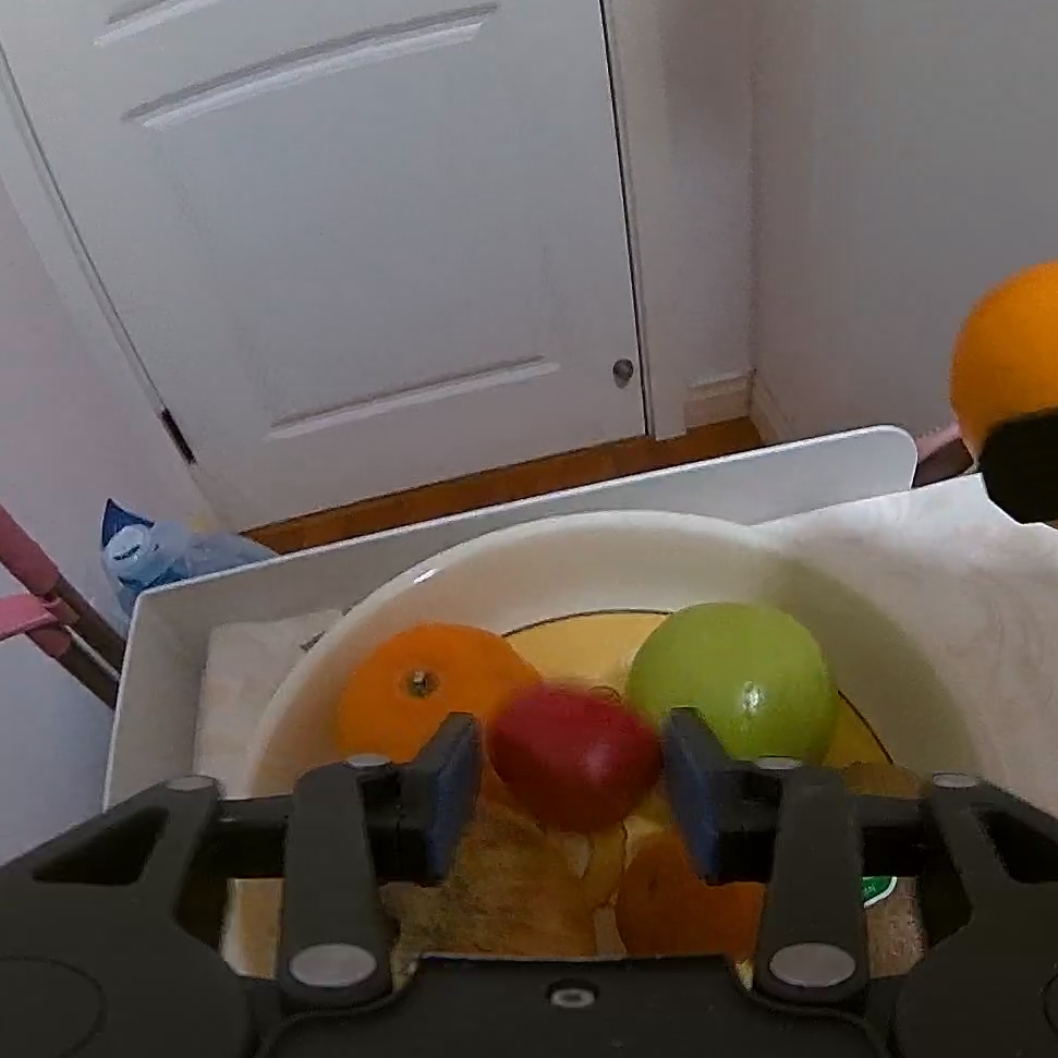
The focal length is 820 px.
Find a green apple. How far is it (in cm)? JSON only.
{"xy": [732, 690], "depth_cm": 18.2}
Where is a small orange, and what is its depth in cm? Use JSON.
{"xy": [427, 682], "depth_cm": 19.5}
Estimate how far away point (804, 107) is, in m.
0.835
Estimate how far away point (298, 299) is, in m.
1.077
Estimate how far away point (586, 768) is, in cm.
13.6
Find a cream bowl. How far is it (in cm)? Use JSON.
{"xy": [863, 610], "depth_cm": 21.7}
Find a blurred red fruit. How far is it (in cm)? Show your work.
Location: (576, 755)
Edges: (512, 698), (635, 811)
Apparent size = sqrt((635 - 512)^2 + (811 - 698)^2) = 167 px
Actual size: about 3.0 cm
Distance = focal length * actual size / apparent size = 820 * 3.0 / 167 = 14.7 cm
